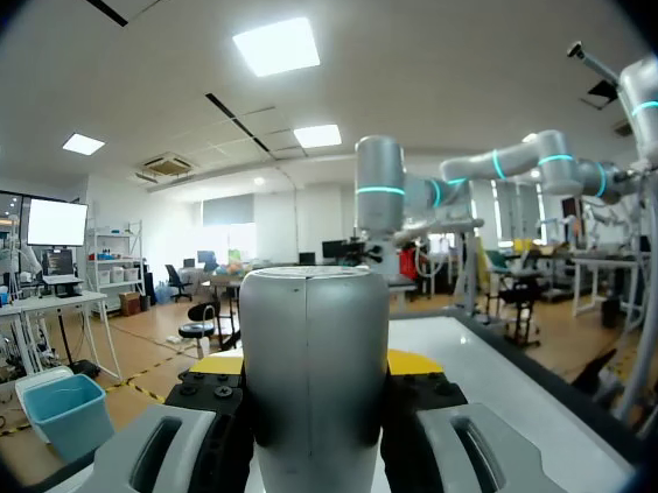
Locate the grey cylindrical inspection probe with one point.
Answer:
(313,389)

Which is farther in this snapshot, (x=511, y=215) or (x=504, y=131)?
(x=511, y=215)

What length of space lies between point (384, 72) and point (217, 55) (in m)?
1.525

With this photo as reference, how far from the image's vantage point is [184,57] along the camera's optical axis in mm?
1321

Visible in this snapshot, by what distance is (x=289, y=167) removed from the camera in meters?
4.181

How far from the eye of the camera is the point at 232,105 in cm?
223.8

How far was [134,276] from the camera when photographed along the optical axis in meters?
3.574

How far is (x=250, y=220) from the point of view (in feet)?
16.599

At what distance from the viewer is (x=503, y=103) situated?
205.5cm

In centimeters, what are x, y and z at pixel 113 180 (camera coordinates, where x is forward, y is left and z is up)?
(330.0, 415.7, 129.3)

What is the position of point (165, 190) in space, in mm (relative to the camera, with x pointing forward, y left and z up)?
(4323, 3471, 1193)

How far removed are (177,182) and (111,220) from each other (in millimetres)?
1595

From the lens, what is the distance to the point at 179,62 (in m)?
1.350

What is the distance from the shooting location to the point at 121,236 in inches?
134.28

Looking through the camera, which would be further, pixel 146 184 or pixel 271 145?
pixel 146 184

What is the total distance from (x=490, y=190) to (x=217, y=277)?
507.2cm

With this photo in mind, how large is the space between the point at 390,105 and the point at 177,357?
359.2 cm
